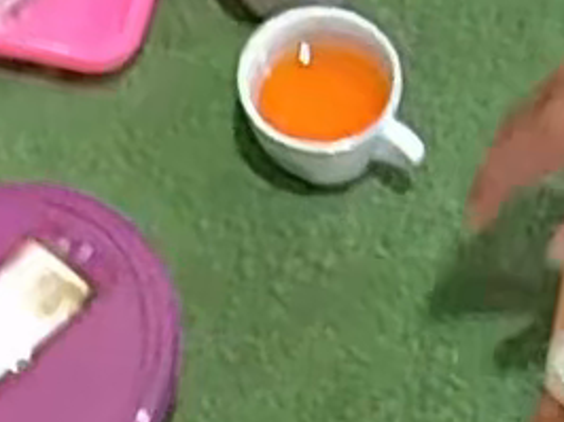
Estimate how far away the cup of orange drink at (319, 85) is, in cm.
72.0
